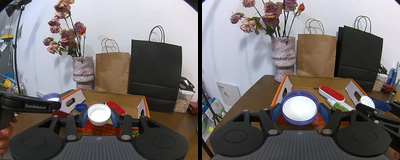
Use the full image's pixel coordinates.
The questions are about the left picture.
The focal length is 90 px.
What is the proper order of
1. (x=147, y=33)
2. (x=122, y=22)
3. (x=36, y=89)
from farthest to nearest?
(x=36, y=89)
(x=122, y=22)
(x=147, y=33)

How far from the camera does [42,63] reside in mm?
848

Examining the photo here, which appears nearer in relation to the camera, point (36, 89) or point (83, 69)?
point (83, 69)

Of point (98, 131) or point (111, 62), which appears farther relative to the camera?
point (111, 62)

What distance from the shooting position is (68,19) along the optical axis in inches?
21.86

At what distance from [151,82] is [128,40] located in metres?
0.268

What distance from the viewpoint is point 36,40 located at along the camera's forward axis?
0.813 m

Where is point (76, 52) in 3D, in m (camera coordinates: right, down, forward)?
(-0.127, -0.203, 0.470)

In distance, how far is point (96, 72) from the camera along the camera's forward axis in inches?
21.55

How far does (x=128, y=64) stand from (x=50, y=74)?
0.742 meters

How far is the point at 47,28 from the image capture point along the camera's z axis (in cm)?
68.9

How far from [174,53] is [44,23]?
1192mm

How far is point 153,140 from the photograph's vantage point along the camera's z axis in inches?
1.81

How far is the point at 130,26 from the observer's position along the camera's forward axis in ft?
1.351

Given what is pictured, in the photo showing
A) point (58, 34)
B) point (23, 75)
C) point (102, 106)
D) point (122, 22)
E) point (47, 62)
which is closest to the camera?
point (102, 106)

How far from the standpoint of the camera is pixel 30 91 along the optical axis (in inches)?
47.87

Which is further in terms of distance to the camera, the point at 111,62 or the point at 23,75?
the point at 23,75

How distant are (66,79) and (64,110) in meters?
0.448

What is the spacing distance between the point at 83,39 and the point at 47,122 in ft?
2.031

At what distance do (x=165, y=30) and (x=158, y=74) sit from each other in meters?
0.281

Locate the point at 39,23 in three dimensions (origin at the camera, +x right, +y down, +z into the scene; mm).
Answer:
(-742, -813, 729)

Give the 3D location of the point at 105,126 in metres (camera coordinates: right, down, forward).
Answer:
(0.017, 0.098, 0.224)

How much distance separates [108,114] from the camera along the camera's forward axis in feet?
0.434
